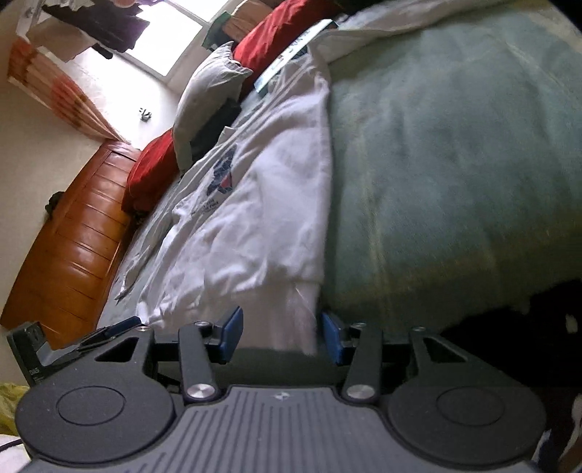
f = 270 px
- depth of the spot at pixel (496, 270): 0.096 metres
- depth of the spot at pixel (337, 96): 0.248 metres
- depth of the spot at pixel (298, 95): 0.319 metres
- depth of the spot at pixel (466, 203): 0.111 metres
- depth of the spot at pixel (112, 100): 1.800 metres
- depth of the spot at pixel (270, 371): 0.174 metres
